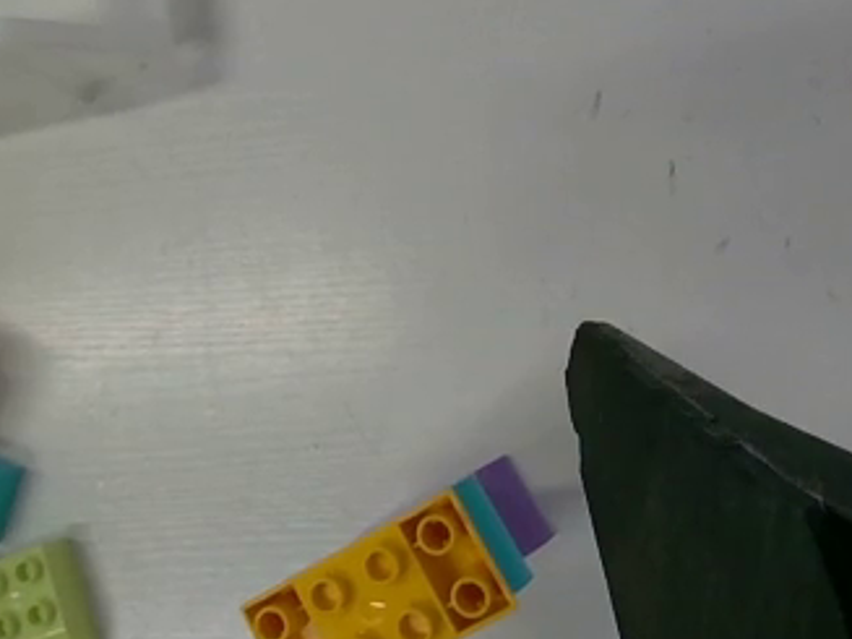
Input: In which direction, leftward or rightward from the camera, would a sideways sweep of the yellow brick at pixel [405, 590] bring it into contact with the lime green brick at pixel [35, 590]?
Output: leftward
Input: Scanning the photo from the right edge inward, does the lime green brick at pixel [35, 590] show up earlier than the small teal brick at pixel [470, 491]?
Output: no
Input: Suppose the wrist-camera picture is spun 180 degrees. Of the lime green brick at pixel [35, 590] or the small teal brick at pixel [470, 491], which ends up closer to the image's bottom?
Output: the small teal brick
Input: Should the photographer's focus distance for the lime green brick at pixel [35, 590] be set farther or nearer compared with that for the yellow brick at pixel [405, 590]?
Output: farther
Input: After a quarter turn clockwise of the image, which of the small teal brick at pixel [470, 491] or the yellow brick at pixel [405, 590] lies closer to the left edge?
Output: the yellow brick
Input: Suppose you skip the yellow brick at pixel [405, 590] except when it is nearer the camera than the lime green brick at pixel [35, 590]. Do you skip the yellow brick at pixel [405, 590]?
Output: no
